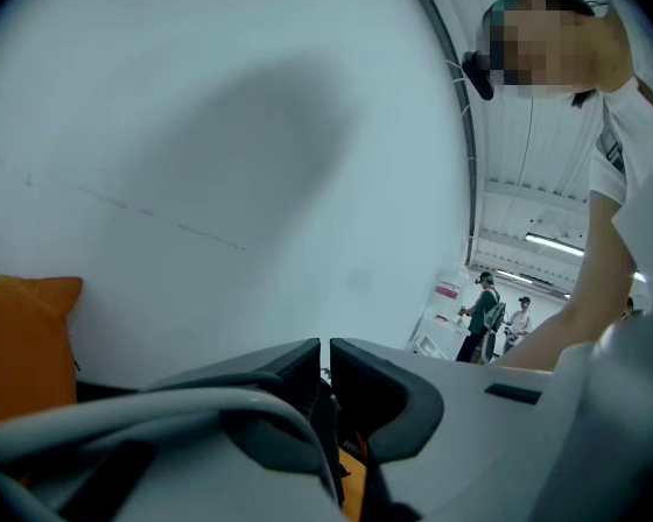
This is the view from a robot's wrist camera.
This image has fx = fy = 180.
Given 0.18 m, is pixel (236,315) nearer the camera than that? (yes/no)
no
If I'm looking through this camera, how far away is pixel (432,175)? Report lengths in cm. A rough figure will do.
76 cm
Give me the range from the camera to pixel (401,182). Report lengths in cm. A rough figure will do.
55 cm
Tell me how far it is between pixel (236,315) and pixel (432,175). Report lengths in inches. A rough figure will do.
39 in
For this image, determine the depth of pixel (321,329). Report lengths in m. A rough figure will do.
0.46 m
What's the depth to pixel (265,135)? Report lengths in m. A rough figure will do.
0.23 m
